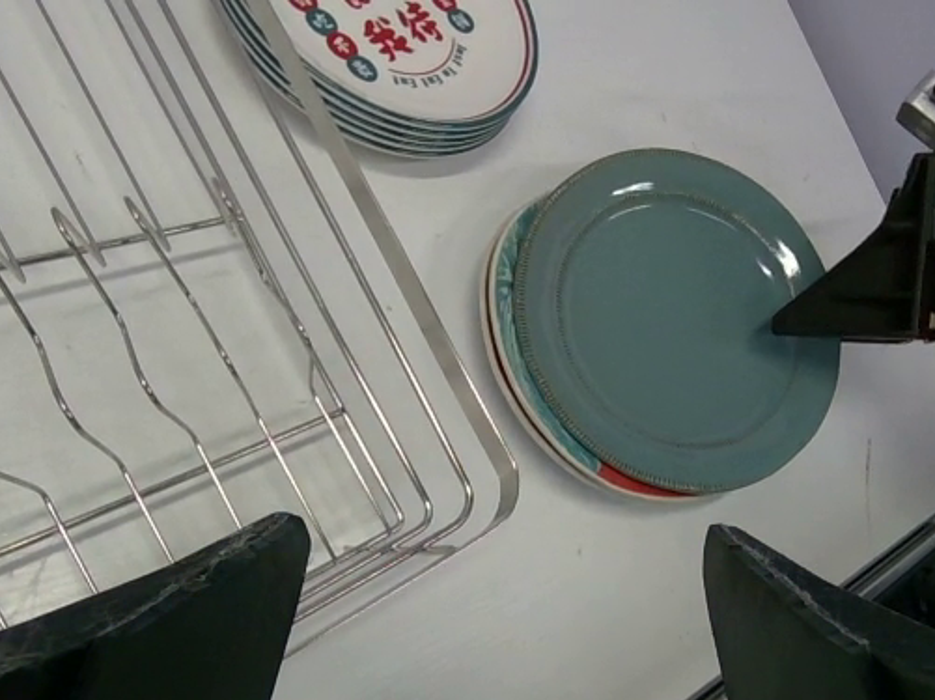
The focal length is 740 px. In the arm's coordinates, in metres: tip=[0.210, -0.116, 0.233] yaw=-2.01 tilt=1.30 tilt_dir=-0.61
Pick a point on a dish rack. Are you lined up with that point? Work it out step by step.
Dish rack: pixel (213, 355)
Where the gripper would land if lowered straight down: (261, 645)
Offset right in the image ~ -0.041 m
Offset up in the image ~ 0.133 m
Image right, in the arm's axes = (cos(yaw), sin(yaw)) = (cos(-2.01), sin(-2.01)) = (-0.425, -0.905)
Image up, in the arm's axes = (-sin(yaw), cos(yaw)) = (0.905, -0.425)
Move = offset right * image right + offset up * image up = -0.041 * (-0.425, -0.905) + 0.133 * (0.905, -0.425) = (0.138, -0.019) m
New position = tip + move = (0.210, -0.116) + (0.138, -0.019) = (0.348, -0.135) m
Distance to move = sqrt(0.138**2 + (-0.019)**2) = 0.139 m
Lined up (within 0.02 m)? 0.139 >= 0.02, so no
